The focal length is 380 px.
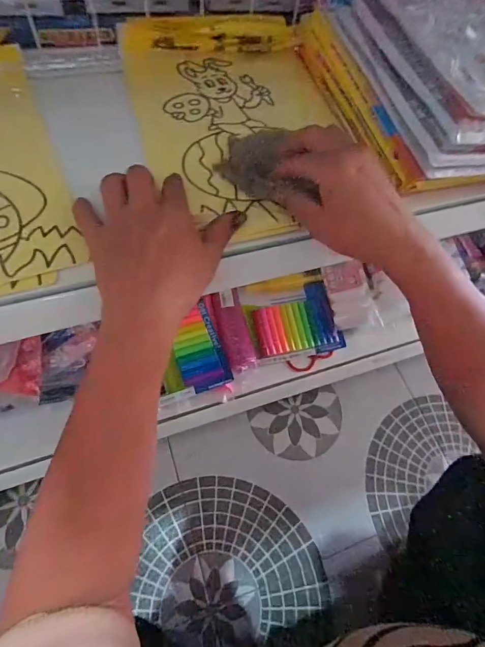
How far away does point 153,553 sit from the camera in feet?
2.029

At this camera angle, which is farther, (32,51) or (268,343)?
(268,343)

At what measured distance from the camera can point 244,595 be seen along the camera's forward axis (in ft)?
1.990

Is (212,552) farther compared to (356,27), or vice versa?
(212,552)

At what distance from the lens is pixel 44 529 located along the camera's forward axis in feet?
0.820

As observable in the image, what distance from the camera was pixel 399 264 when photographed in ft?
0.925

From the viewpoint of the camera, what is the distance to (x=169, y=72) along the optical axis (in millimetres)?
415

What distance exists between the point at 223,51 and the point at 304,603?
31.30 inches

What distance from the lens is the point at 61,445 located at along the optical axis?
0.262 meters

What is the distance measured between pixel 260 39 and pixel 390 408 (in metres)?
0.665

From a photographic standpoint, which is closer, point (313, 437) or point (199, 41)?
point (199, 41)

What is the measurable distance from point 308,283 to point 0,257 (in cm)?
50.4

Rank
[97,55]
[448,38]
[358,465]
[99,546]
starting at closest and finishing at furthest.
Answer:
[99,546] → [448,38] → [97,55] → [358,465]

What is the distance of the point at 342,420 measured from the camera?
0.747 m

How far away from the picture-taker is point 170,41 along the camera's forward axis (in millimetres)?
426

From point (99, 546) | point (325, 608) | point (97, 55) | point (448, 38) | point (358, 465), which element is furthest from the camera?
point (358, 465)

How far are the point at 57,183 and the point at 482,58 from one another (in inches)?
16.06

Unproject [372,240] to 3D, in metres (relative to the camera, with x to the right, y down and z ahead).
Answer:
(0.097, -0.062, 0.284)

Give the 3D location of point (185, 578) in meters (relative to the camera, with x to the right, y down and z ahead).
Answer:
(-0.091, 0.409, 0.609)

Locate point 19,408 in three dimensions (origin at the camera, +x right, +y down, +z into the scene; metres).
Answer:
(-0.332, 0.127, 0.564)

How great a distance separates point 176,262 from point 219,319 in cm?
38.2

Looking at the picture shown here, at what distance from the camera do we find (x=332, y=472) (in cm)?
70.5

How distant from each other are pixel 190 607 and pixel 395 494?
1.310 feet
